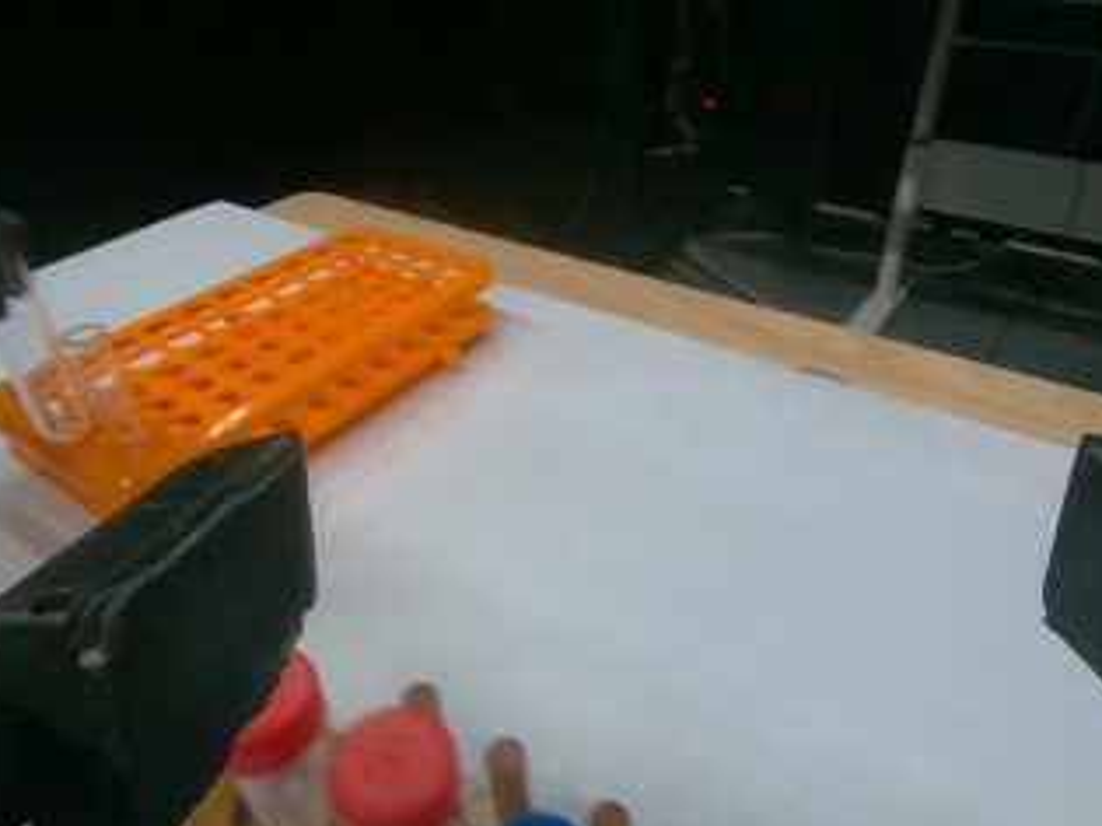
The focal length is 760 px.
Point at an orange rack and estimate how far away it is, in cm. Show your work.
Position in the image: (285, 351)
Edge pixels: (35, 468), (485, 267)
Span in the image = √((485 - 35)² + (468 - 267)²) = 493 px
True span ≈ 24.4 cm
Distance from the camera = focal length × true span / span in the image = 760 × 24.4 / 493 = 37.6 cm
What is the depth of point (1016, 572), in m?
0.32
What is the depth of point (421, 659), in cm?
29.1
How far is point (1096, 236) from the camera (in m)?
1.50
